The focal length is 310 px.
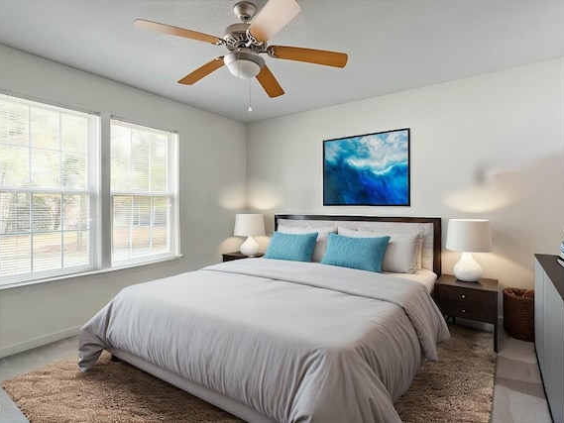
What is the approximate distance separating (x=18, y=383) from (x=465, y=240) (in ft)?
12.1

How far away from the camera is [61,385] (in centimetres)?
215

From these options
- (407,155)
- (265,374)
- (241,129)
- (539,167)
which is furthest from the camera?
(241,129)

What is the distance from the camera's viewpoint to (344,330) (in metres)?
1.62

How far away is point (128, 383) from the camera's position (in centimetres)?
217

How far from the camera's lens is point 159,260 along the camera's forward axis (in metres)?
3.81

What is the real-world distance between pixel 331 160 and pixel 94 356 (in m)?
3.25

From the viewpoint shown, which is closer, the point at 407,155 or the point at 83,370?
the point at 83,370

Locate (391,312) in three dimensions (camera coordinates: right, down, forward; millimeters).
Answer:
(657, 609, 1884)

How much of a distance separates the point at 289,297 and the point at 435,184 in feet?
7.43

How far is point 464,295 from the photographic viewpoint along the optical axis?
2.81m

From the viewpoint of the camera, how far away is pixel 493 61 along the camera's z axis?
2860mm

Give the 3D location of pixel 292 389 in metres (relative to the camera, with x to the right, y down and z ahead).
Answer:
(0.05, 0.84, 1.47)

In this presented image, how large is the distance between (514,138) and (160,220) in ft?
13.0

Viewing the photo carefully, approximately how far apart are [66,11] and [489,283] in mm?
4019

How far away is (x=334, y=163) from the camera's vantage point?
4120 millimetres

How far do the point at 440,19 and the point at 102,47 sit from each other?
2.64m

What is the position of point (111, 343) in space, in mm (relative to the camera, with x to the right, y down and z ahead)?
(-1258, 973, 2311)

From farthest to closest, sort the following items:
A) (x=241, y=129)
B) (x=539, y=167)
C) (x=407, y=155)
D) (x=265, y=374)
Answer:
(x=241, y=129) → (x=407, y=155) → (x=539, y=167) → (x=265, y=374)

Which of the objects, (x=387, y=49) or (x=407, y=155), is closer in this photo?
(x=387, y=49)

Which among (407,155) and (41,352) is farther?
(407,155)

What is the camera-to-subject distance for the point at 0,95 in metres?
2.61

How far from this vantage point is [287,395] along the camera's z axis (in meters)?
1.47
